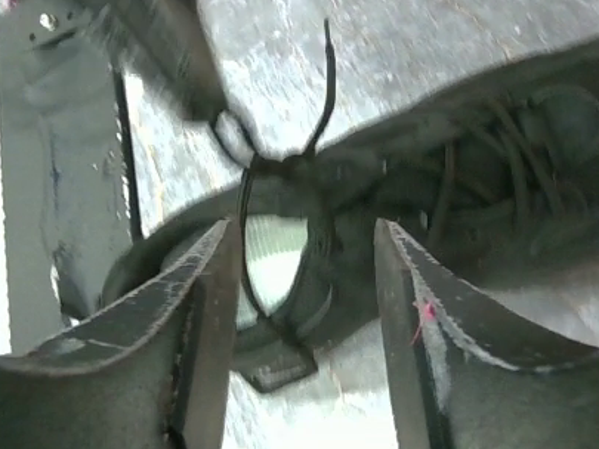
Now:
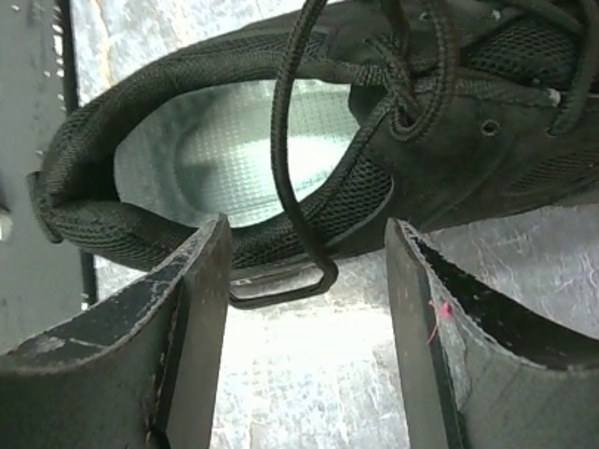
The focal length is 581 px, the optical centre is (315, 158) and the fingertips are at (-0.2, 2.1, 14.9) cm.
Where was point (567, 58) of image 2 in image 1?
[432, 192]
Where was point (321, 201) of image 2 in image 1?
[288, 302]
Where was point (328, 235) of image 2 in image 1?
[298, 327]
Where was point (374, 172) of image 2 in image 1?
[317, 280]
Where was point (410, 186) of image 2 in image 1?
[343, 289]
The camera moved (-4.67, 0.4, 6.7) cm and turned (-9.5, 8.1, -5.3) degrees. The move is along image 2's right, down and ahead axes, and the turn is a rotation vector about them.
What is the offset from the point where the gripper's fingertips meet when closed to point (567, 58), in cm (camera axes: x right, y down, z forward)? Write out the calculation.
In image 1: (432, 192)
Lens distortion: small
Corrected for the turn = (432, 192) rotated by (9.5, -8.1, 5.3) degrees = (349, 102)
Disparity in x = 349 - 567 = -218 px
Pixels from centre = 349 - 315 = 34 px
Depth = (focal length × move right - pixels from centre × move ahead) / disparity = (581 × (-4.67) - 34 × 6.7) / (-218) = (-2713.27 - 227.8) / (-218) = -2941.07 / (-218) = 13.5 cm
Right of the camera = (x - centre x) × depth / focal length = (567 - 315) × 13.5 / 581 = 5.9 cm
Down from the camera = (y - centre y) × depth / focal length = (58 - 158) × 13.5 / 581 = -2.3 cm
Offset = (right, down, depth) - fingertips = (5.9, -2.3, 13.5) - (-0.2, 2.1, 14.9) = (6.1, -4.4, -1.4) cm
Between the fingers? no
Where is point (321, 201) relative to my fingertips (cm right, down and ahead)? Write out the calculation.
In image 1: (288, 302)
Lens distortion: small
Corrected for the turn = (288, 302) rotated by (9.5, -8.1, 5.3) degrees = (198, 198)
Disparity in x = 198 - 321 = -123 px
Pixels from centre = 198 - 315 = -117 px
Depth = (focal length × move right - pixels from centre × move ahead) / disparity = (581 × (-4.67) - (-117) × 6.7) / (-123) = (-2713.27 - (-783.9)) / (-123) = -1929.37 / (-123) = 15.7 cm
Right of the camera = (x - centre x) × depth / focal length = (321 - 315) × 15.7 / 581 = 0.2 cm
Down from the camera = (y - centre y) × depth / focal length = (201 - 158) × 15.7 / 581 = 1.2 cm
Offset = (right, down, depth) - fingertips = (0.2, 1.2, 15.7) - (-0.2, 2.1, 14.9) = (0.4, -0.9, 0.8) cm
Between the fingers? maybe
